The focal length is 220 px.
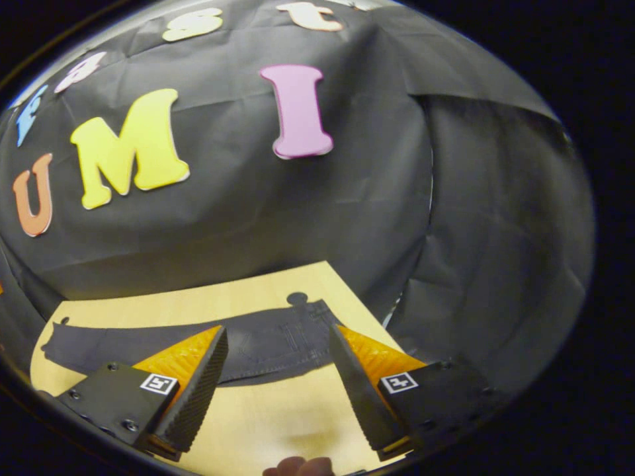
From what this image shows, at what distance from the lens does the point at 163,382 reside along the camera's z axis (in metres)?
0.047

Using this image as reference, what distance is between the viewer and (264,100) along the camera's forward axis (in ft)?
1.424

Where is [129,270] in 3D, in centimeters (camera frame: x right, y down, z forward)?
(-53.2, 10.7, 42.7)

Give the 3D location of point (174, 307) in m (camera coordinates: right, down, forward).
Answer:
(-0.350, 0.201, 0.414)

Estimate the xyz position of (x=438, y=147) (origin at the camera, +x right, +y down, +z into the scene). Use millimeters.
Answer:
(463, -369, 618)

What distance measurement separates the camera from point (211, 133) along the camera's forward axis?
42.0cm

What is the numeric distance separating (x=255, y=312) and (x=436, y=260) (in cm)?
71.1

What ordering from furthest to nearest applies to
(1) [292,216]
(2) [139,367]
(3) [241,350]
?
1. (1) [292,216]
2. (3) [241,350]
3. (2) [139,367]

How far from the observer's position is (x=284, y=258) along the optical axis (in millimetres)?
582

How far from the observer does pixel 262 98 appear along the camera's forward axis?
0.430 meters

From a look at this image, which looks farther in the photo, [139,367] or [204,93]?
[204,93]

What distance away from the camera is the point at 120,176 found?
1.132 ft

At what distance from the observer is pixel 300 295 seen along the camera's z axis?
47.2 cm

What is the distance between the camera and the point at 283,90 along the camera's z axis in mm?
432

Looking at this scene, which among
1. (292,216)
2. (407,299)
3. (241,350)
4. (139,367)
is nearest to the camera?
(139,367)

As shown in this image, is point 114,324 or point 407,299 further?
point 407,299

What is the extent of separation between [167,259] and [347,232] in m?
0.524

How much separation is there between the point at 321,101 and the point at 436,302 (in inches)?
37.80

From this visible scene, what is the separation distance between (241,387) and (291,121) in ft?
2.153

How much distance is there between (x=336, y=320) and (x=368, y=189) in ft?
1.386

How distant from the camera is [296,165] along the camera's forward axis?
51.3 centimetres

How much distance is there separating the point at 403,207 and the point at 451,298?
0.511m

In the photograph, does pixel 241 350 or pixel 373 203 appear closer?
pixel 241 350
